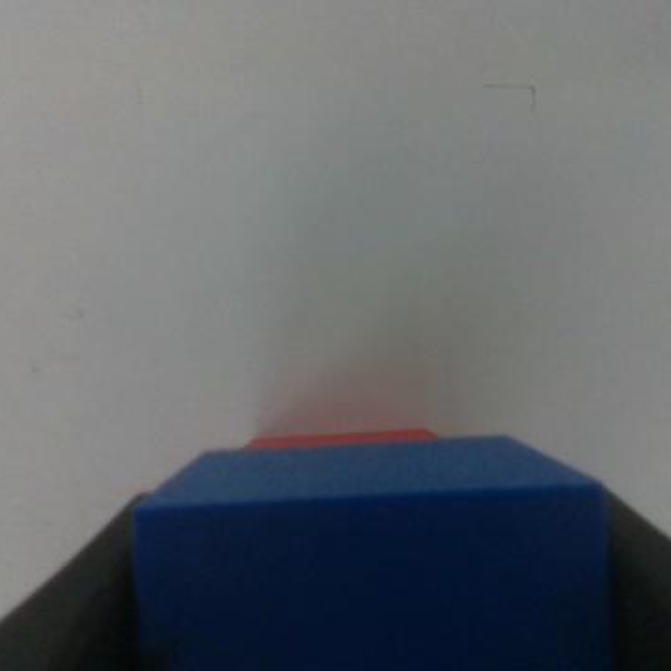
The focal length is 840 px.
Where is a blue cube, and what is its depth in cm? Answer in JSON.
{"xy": [355, 558], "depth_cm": 9.4}
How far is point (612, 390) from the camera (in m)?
0.234
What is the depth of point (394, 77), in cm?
24.0
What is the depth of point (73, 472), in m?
0.231
